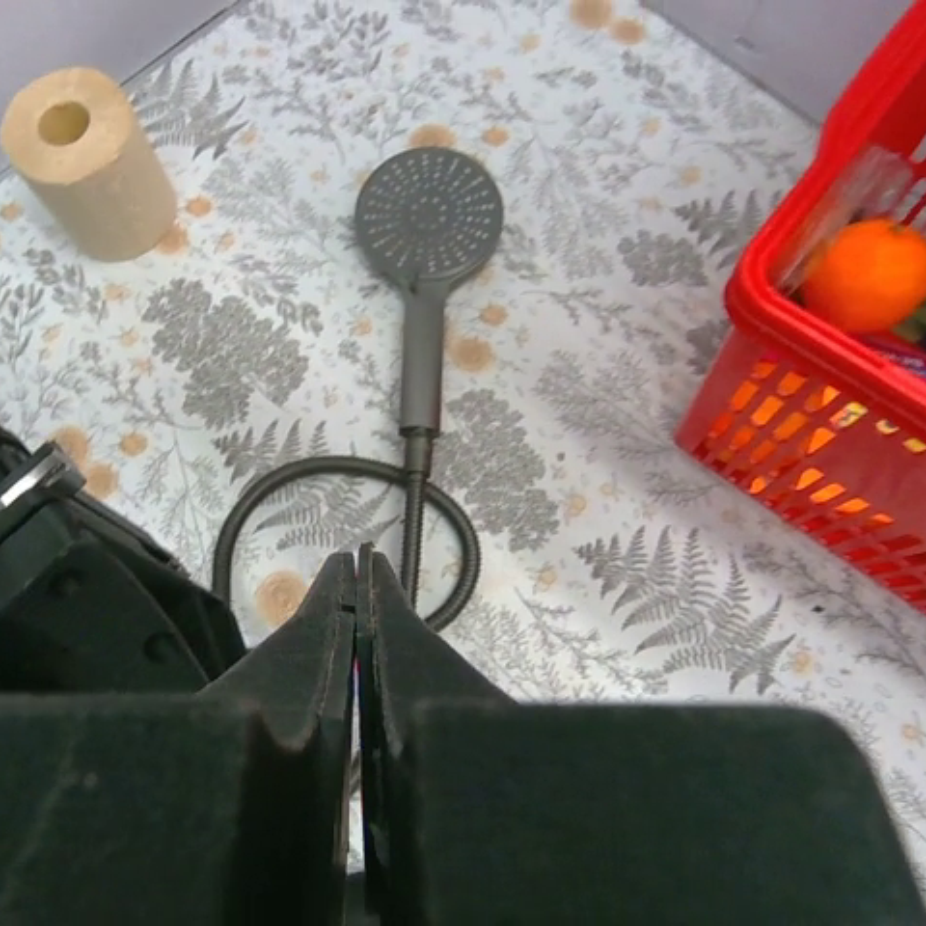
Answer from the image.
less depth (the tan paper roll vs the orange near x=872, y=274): the orange
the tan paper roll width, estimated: 93 millimeters
